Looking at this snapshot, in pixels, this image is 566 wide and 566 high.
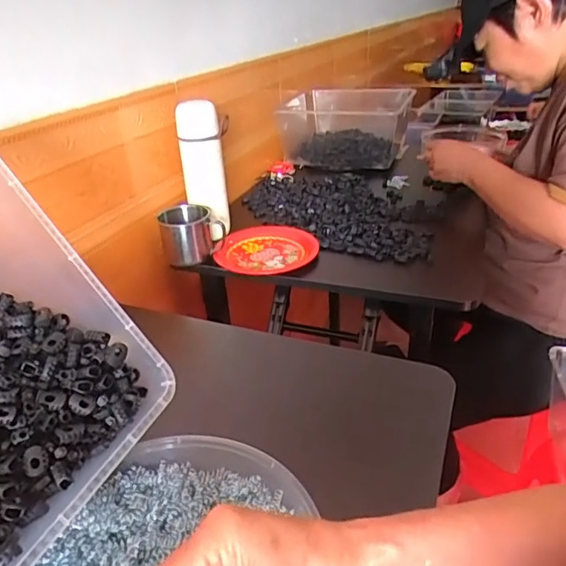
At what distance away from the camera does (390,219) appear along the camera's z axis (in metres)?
0.93

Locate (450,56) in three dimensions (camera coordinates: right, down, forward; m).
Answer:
(0.332, -0.449, 0.983)

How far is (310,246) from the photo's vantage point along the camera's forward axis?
2.752 feet

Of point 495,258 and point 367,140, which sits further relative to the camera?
point 367,140

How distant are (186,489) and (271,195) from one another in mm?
718

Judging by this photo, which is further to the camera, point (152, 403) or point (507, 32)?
point (507, 32)

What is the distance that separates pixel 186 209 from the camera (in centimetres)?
81.9

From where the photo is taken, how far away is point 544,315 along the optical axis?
0.86 metres

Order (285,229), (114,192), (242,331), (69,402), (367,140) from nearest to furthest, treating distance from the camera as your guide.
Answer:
(69,402)
(242,331)
(114,192)
(285,229)
(367,140)

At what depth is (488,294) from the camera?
913 mm

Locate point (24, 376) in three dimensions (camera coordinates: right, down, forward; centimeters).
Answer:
(-21.2, 7.6, 40.7)

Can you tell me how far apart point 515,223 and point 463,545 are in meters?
0.70

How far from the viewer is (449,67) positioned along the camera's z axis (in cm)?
100.8

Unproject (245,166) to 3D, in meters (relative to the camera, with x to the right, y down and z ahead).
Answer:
(-0.098, -0.306, 1.299)

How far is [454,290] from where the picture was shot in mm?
920

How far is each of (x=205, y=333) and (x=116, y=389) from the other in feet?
0.69

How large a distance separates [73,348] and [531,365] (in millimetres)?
779

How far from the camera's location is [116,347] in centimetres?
44.7

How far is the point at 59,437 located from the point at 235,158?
100.1 cm

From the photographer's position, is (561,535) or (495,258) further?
(495,258)

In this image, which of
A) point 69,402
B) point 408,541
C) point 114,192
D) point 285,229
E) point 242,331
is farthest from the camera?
point 285,229

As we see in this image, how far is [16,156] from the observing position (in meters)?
0.58

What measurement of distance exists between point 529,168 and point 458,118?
1681mm
